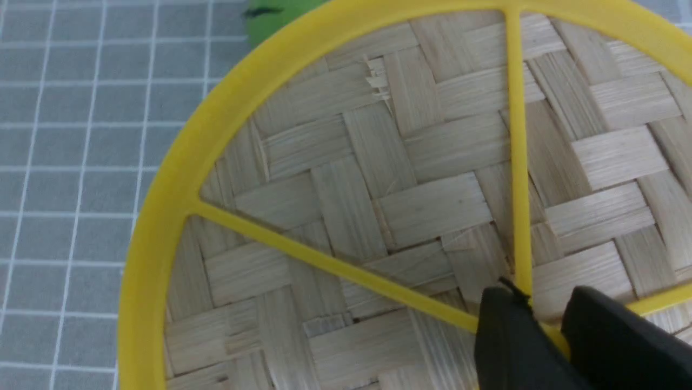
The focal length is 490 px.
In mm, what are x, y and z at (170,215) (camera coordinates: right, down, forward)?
(-45, 4, 123)

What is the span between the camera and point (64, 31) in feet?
1.445

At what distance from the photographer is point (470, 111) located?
0.120 metres

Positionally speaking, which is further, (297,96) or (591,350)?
(297,96)

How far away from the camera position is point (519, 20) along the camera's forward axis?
0.123 m

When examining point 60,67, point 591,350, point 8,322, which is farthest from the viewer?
point 60,67

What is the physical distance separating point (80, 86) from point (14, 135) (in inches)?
2.66

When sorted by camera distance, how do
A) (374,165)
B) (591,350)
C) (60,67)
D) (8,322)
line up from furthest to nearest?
1. (60,67)
2. (8,322)
3. (374,165)
4. (591,350)

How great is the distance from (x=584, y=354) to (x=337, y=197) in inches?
2.48

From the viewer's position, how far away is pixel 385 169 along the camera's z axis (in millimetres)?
119

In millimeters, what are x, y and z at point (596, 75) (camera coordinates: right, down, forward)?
(61, -31, 121)

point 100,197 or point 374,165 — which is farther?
point 100,197

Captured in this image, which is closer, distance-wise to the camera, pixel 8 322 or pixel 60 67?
pixel 8 322

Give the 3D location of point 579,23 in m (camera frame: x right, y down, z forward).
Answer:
(0.058, -0.044, 0.123)

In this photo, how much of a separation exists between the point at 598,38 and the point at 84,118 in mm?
411

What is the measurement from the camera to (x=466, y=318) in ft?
0.367

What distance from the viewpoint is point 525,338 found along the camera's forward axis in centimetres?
9.3

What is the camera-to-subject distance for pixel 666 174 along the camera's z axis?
0.116 metres

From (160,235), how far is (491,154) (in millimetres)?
84

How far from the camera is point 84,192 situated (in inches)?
15.67

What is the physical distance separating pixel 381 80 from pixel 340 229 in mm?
40

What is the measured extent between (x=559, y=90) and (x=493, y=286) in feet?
0.165

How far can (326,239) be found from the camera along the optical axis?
0.387 ft
